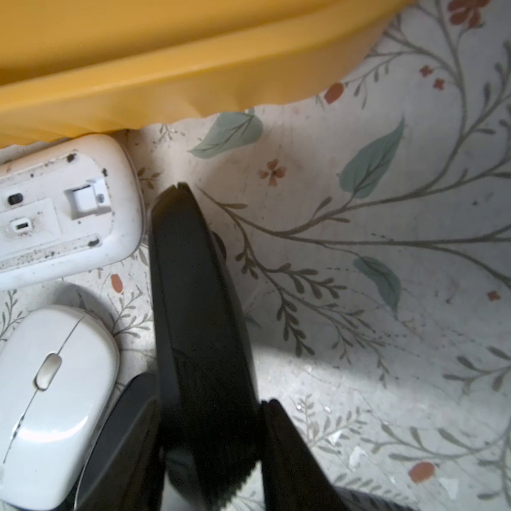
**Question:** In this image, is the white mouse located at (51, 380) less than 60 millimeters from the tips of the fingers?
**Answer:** No.

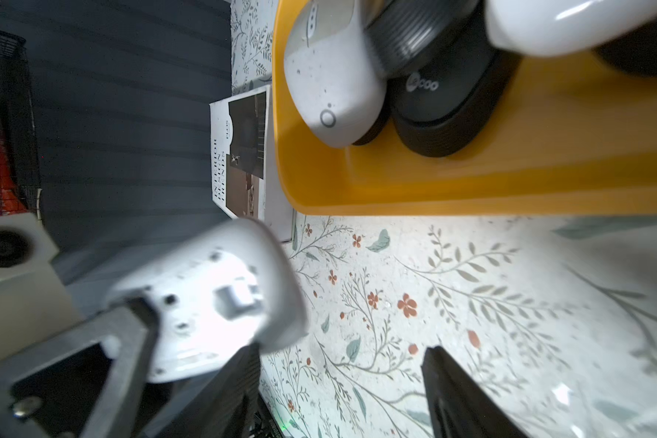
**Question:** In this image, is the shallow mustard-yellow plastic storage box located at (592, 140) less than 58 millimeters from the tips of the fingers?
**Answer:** No.

